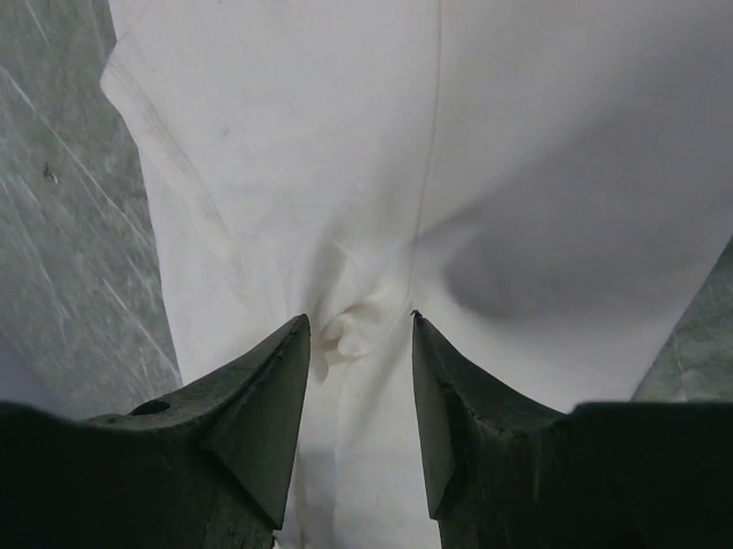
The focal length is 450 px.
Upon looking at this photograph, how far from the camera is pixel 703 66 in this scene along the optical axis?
104mm

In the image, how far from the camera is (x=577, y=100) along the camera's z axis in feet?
0.399

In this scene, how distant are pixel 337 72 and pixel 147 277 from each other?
0.748 feet

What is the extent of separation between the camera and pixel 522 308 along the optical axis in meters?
0.161

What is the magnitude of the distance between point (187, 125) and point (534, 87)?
0.533 feet

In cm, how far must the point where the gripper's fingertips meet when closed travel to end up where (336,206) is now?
5.7

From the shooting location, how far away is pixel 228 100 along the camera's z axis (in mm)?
193

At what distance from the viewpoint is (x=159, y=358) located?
1.226ft

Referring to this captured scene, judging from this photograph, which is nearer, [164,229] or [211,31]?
[211,31]

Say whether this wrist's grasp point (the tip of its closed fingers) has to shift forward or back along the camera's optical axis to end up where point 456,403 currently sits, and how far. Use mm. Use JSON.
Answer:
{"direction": "back", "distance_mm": 70}

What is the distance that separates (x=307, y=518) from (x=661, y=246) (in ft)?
1.073

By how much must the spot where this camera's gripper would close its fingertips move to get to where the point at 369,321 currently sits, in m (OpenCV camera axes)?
(0.003, 0.003, 0.049)

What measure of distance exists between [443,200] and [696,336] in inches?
3.48

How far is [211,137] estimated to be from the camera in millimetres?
208

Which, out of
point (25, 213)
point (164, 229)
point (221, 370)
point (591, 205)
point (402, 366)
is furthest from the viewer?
point (25, 213)

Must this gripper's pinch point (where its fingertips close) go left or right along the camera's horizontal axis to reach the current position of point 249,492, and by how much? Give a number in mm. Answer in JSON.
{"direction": "left", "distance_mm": 18}

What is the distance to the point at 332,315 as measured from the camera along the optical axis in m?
0.204

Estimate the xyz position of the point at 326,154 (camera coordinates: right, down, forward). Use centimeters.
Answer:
(-1.9, -4.6, 17.7)

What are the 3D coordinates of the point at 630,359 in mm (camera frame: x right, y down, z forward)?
(84, 29, 147)

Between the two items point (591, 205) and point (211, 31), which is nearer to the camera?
point (591, 205)

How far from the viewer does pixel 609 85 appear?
116mm

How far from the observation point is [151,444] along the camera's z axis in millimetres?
48

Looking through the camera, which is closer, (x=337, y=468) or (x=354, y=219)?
(x=354, y=219)

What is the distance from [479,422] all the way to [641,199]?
9.2 centimetres

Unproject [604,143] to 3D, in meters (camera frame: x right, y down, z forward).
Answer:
(0.063, -0.035, 0.123)

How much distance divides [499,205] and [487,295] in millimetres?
36

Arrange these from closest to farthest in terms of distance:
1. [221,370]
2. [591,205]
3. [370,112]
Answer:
[221,370] → [591,205] → [370,112]
